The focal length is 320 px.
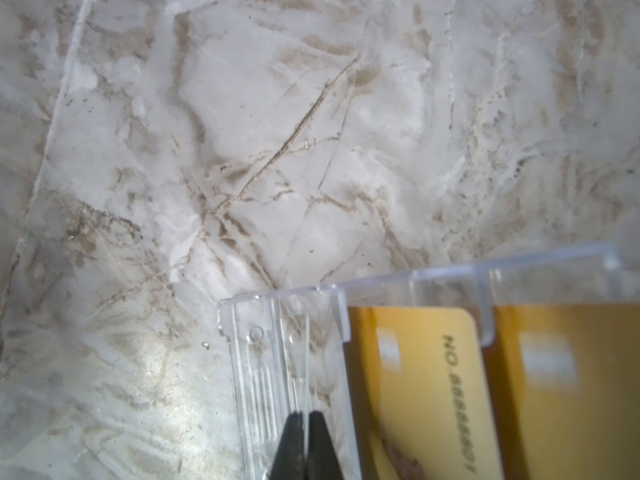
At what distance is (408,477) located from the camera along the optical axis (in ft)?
0.263

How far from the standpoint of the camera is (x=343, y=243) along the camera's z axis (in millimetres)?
156

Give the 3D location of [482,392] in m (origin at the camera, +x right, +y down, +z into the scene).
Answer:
(0.030, 0.026, 0.059)

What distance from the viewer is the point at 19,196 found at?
0.168m

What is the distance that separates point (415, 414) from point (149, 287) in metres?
0.139

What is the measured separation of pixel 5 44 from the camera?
0.178 metres

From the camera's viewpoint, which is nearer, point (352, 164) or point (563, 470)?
point (563, 470)

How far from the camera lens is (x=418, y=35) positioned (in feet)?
0.540

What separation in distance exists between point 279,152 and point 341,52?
5.8 centimetres

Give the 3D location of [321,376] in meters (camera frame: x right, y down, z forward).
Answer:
(0.000, 0.061, 0.150)

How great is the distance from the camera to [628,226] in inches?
5.92

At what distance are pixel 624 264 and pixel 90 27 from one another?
29.4cm

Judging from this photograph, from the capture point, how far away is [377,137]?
160mm

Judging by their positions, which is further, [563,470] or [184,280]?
[184,280]

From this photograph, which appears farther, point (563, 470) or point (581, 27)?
point (581, 27)

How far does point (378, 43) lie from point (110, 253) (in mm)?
172

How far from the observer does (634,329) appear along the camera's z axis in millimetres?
52

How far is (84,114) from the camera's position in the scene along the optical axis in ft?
0.559

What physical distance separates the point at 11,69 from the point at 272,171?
0.164 m

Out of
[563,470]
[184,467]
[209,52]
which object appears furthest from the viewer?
[209,52]

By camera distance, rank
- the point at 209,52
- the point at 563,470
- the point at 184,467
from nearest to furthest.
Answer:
the point at 563,470 → the point at 184,467 → the point at 209,52

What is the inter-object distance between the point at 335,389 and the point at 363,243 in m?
0.067

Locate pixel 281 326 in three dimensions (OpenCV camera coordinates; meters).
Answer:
(-0.019, 0.040, 0.153)
